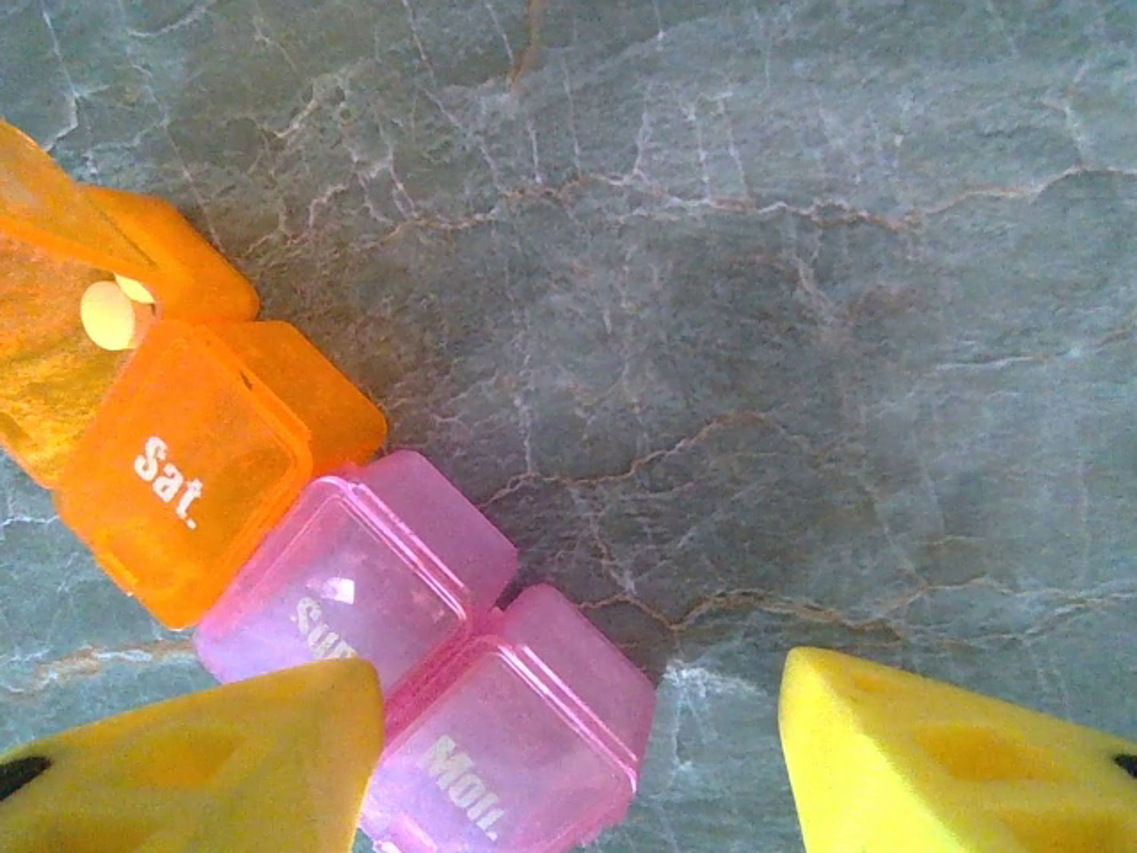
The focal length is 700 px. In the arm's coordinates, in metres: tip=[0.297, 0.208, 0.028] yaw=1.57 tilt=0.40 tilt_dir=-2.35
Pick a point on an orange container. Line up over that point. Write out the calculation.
Orange container: pixel (219, 422)
Going straight down, the gripper lands at: (578, 681)
Gap right in the picture ≈ -0.046 m
Gap up in the picture ≈ 0.036 m
Picture right, in the arm's axes = (cos(yaw), sin(yaw)) = (cos(1.57), sin(1.57)) = (0.001, 1.000)
Picture up, in the arm's axes = (-sin(yaw), cos(yaw)) = (-1.000, 0.001)
Move = gap right × picture right + gap up × picture up = -0.046 × (0.001, 1.000) + 0.036 × (-1.000, 0.001) = (-0.036, -0.046) m
New position = tip + move = (0.297, 0.208) + (-0.036, -0.046) = (0.261, 0.162) m
Length of the move = √((-0.036)² + (-0.046)²) = 0.058 m
Already lined up (within 0.02 m)? 0.058 ≥ 0.02, so no
